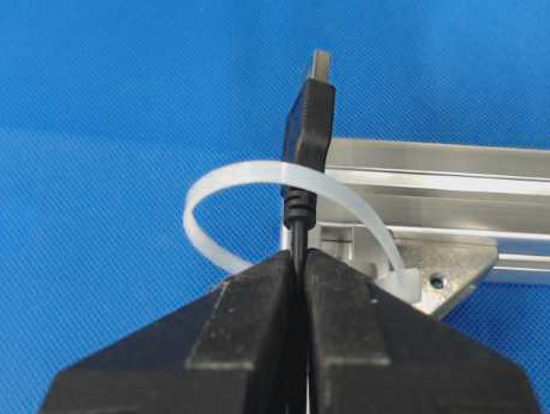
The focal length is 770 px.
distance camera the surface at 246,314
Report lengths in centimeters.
Somewhere near 11.4 centimeters.
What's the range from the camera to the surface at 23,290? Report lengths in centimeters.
Maybe 21.8 centimeters.
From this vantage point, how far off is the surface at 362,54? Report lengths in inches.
Close to 10.6 inches.
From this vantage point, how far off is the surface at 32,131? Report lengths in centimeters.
That's 24.7 centimeters.
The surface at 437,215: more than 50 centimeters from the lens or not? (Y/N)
N
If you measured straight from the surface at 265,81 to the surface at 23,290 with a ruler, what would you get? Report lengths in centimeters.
I get 10.3 centimeters.
